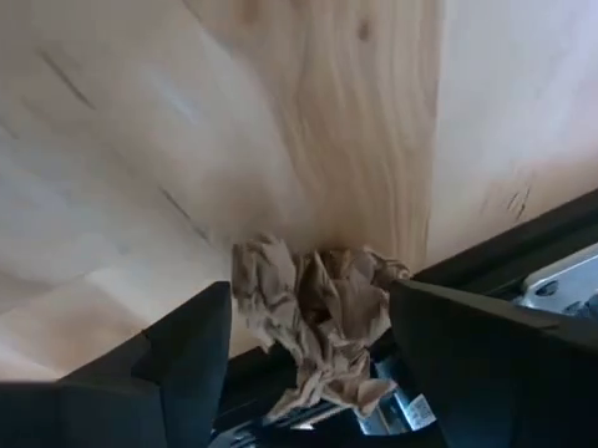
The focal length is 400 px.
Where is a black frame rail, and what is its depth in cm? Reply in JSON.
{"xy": [569, 237], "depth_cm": 16.2}
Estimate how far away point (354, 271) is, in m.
0.118
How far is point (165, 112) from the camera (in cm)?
7.9
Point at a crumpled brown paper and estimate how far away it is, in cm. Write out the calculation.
Location: (307, 310)
Endpoints: (302, 408), (322, 250)
Apparent size = sqrt((322 - 302)**2 + (408 - 250)**2) = 159 px
True size ~ 4.8 cm
Depth = focal length * true size / apparent size = 400 * 4.8 / 159 = 12.1 cm
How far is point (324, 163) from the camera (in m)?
0.104
